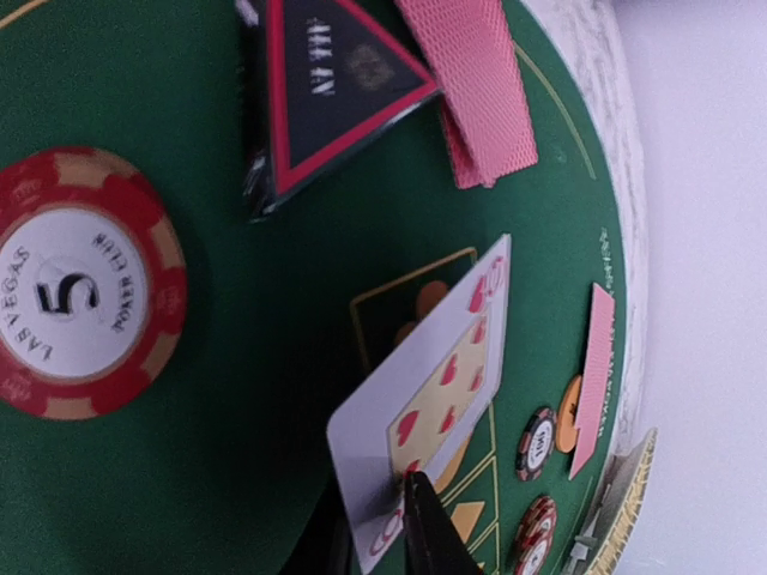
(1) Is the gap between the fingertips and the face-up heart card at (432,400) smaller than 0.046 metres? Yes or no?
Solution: yes
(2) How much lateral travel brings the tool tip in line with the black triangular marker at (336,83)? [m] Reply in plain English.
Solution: 0.009 metres left, more or less.
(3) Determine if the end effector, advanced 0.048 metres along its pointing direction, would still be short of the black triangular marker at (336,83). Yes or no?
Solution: no
